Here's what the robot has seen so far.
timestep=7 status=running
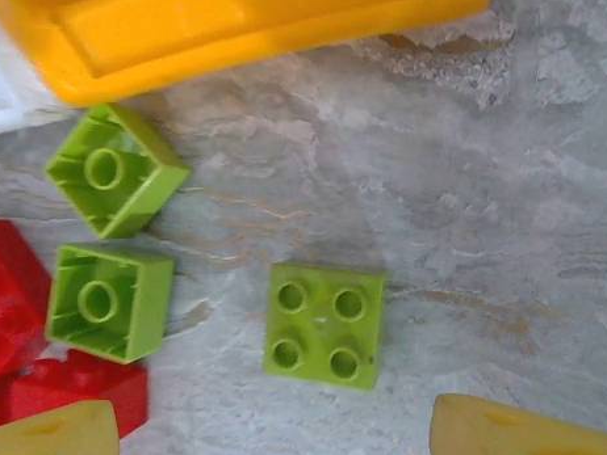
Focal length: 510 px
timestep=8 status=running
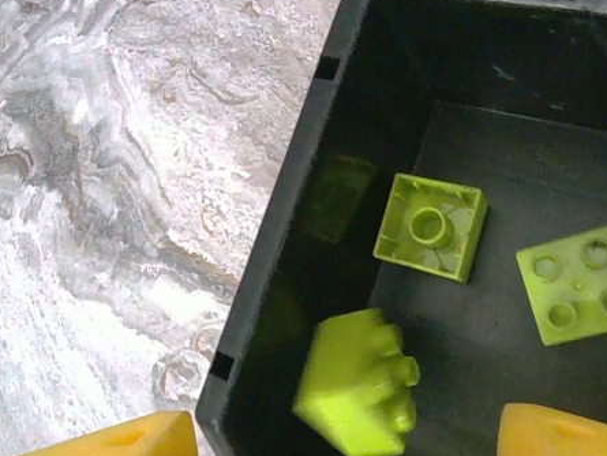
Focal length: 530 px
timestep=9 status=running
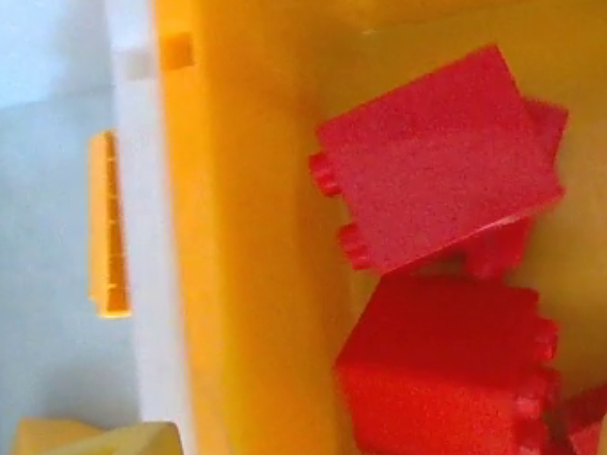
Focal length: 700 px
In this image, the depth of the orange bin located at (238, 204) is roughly 134 mm.
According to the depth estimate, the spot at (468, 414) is 139 mm from the camera.
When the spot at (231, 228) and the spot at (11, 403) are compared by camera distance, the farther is the spot at (11, 403).
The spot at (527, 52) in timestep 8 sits 151 mm from the camera.
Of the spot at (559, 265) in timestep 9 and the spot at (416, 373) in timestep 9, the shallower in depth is the spot at (416, 373) in timestep 9.
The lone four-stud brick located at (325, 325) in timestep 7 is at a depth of 140 mm.
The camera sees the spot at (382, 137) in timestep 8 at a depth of 181 mm.
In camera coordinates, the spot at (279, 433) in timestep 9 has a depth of 136 mm.
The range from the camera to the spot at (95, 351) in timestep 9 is 223 mm.
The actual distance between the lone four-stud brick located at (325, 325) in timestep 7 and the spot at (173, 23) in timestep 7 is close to 89 mm.
